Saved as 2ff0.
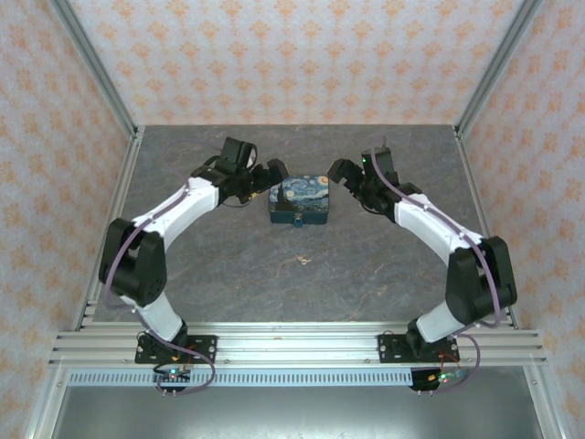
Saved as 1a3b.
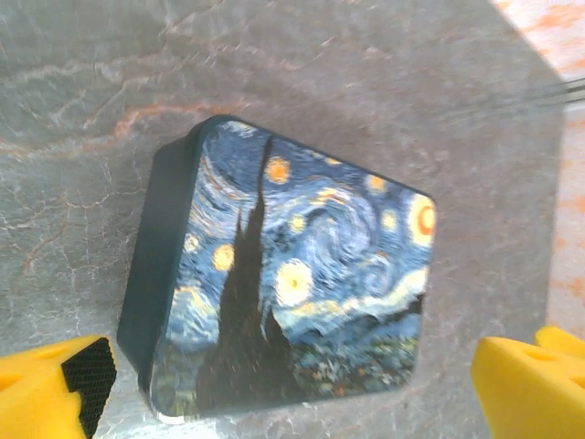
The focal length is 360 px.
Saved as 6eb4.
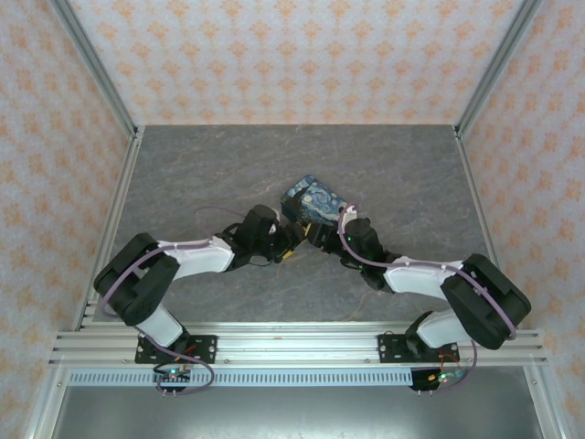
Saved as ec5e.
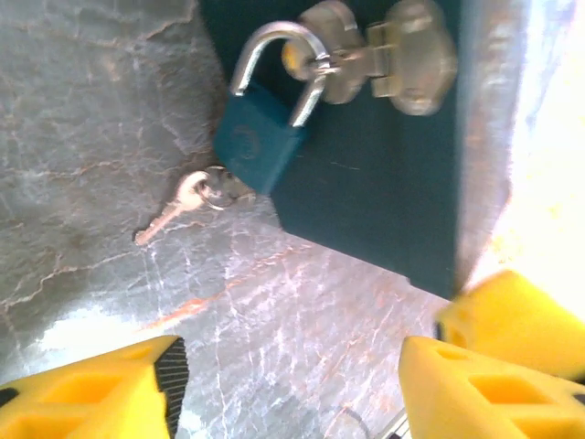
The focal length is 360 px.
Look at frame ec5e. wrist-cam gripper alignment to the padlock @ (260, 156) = Left 1.0 cm and up 4.3 cm
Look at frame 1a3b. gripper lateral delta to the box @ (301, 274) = Right 0.4 cm
